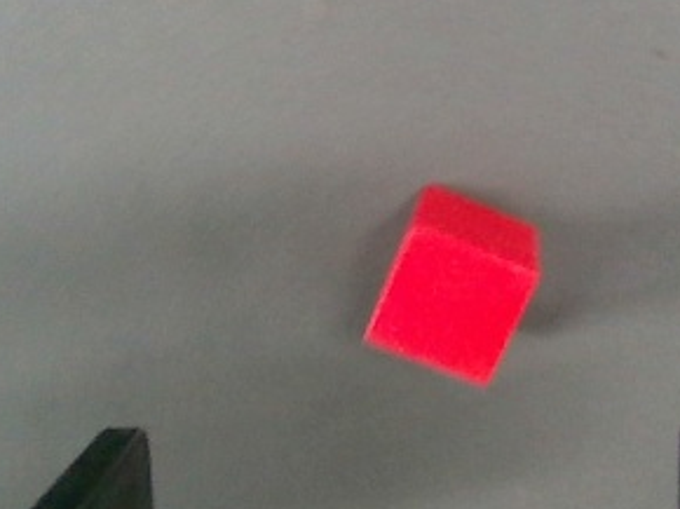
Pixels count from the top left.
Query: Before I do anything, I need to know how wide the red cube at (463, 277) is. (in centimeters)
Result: 3.4
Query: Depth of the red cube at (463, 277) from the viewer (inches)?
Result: 8.8
